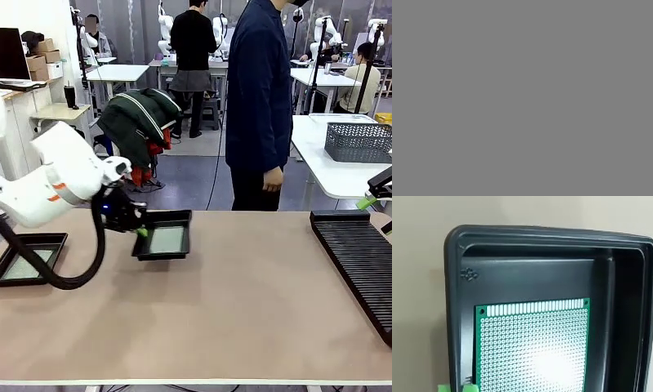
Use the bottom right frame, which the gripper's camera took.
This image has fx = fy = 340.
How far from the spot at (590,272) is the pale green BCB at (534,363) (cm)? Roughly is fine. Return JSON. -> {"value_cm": 6}
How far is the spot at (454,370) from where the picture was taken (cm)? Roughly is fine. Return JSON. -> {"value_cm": 13}
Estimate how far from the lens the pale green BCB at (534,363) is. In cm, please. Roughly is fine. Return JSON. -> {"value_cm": 18}
